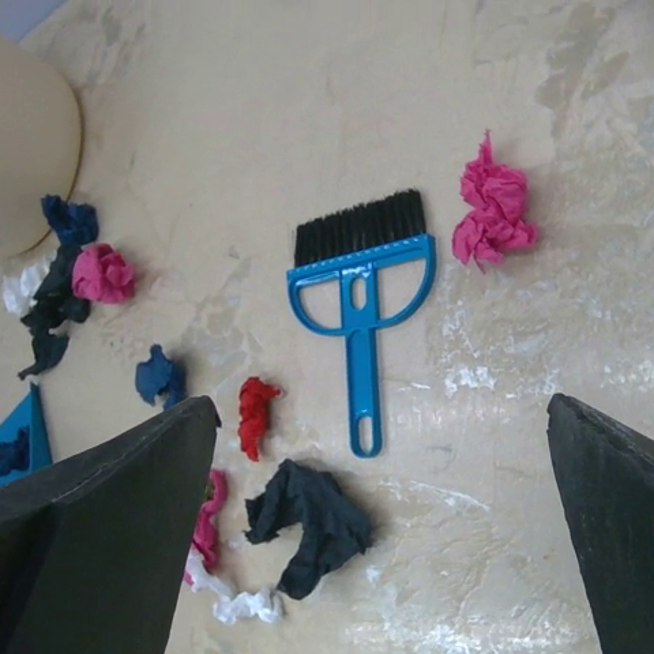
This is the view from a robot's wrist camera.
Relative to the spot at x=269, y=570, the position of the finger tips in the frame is higher.
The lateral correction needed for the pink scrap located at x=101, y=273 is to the left.
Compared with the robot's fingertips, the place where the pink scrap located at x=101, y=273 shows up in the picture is higher.
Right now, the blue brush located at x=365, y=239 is 24 cm from the gripper tips.
